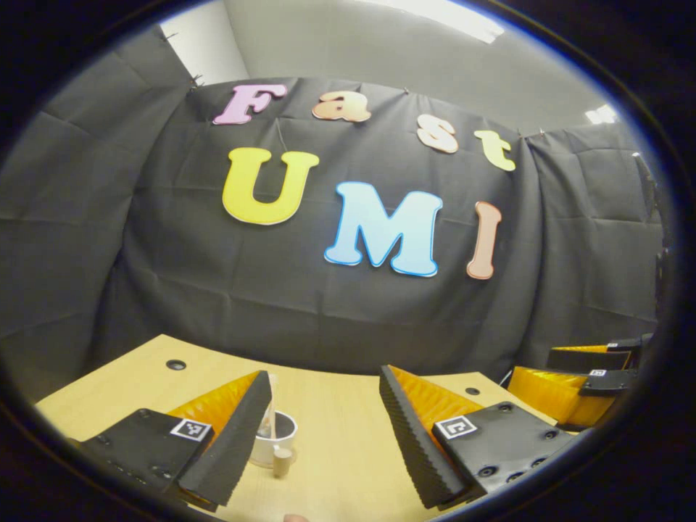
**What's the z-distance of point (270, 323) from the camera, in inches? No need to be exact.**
Around 31 in.

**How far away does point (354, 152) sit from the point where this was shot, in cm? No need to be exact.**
Around 84 cm.

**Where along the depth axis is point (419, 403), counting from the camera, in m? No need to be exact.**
Around 0.09 m.

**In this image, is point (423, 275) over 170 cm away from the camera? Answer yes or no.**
No.

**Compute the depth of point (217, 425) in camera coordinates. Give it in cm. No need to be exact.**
Around 6 cm.

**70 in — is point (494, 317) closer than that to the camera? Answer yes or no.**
Yes.

